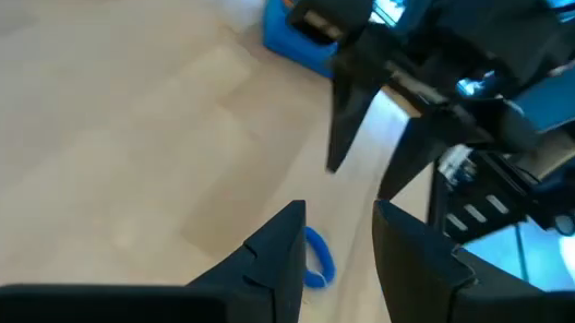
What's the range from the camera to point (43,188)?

0.23 m

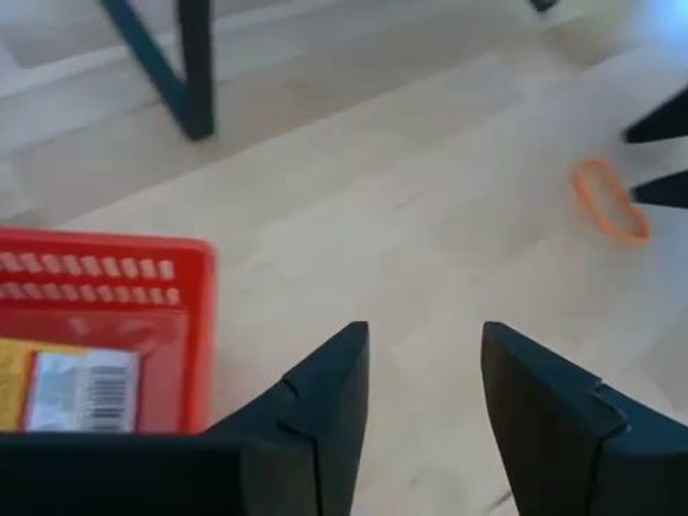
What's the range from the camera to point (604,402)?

0.06 m

